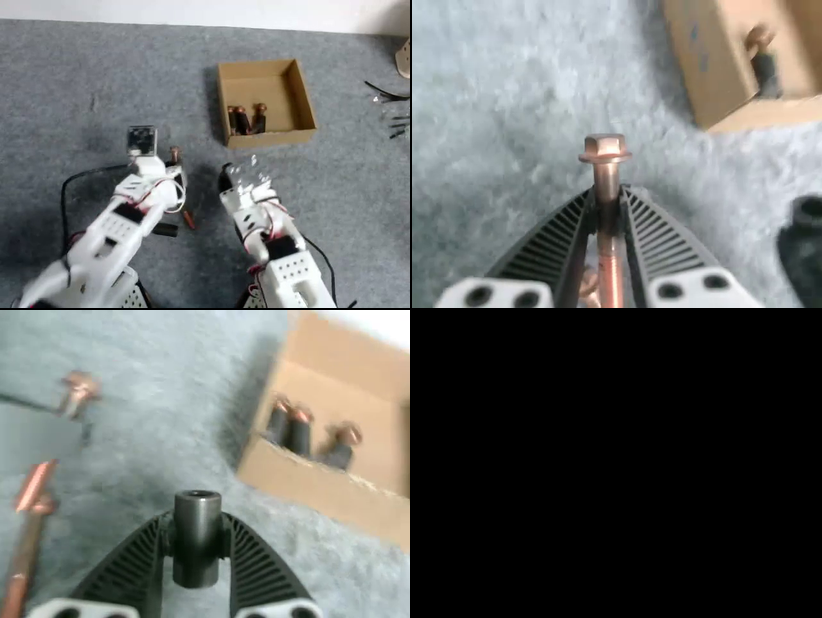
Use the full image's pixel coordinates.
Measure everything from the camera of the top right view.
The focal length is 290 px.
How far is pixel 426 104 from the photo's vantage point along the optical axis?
0.502 ft

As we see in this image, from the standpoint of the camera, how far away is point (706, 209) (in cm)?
17.9

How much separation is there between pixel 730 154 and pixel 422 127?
18.5cm

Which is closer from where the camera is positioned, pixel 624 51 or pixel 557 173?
pixel 557 173

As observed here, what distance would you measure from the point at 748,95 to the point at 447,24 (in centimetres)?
17.8

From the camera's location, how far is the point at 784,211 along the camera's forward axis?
0.195 meters

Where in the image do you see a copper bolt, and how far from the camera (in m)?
(604, 150), 0.106 m

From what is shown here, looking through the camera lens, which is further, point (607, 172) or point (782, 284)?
point (782, 284)

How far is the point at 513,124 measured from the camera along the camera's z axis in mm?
162

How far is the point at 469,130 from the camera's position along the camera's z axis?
0.508ft

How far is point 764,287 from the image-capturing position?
17.2 centimetres

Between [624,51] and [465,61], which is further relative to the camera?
[624,51]

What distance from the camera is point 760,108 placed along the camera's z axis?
16.6 cm

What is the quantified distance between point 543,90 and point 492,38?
45mm

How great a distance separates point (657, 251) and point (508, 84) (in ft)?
0.434

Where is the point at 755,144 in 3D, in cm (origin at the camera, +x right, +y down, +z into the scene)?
(9.9, -0.8, 20.8)

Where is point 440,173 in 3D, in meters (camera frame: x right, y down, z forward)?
(-0.088, 0.009, 0.144)

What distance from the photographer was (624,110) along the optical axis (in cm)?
18.7
